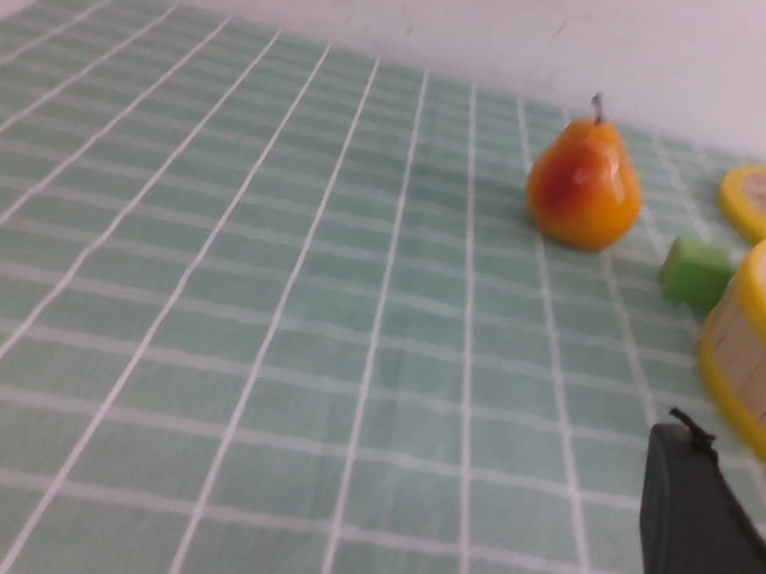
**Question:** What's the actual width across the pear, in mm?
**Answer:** 72 mm

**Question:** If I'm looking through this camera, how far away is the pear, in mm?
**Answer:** 433 mm

